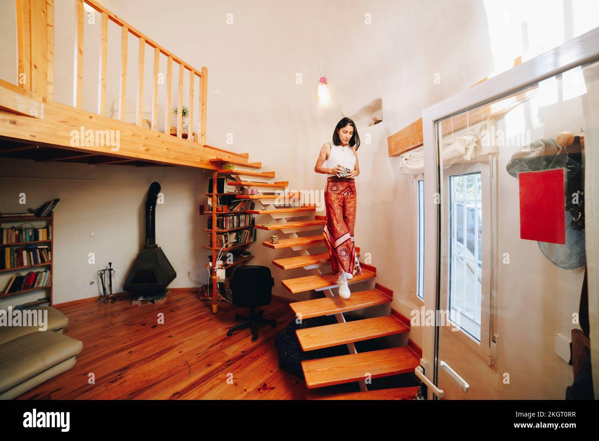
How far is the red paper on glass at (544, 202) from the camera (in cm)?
75.2
